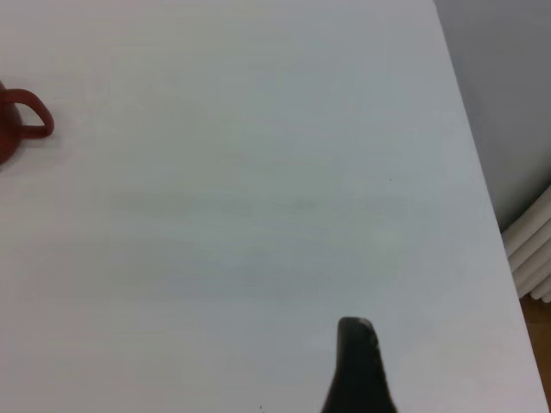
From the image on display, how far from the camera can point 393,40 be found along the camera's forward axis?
69.4 centimetres

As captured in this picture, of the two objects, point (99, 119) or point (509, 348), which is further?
point (99, 119)

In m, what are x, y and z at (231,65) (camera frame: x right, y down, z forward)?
(-0.049, -0.178, 0.644)

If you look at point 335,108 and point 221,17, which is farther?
point 221,17

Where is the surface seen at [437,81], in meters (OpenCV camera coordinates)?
(0.210, -0.163, 0.663)

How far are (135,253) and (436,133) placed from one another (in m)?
0.37

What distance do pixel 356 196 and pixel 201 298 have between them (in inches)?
7.81

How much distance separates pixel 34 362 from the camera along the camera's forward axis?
444 mm

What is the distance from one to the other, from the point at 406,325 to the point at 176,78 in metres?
0.38

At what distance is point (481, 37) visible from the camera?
0.88 metres

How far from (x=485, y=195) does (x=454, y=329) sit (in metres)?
0.17

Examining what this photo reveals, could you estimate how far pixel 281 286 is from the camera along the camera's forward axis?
0.50m

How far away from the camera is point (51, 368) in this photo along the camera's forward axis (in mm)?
442

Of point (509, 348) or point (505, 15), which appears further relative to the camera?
point (505, 15)

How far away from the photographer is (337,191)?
1.845 ft

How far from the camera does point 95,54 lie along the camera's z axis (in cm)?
63.2

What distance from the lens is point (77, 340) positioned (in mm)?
457
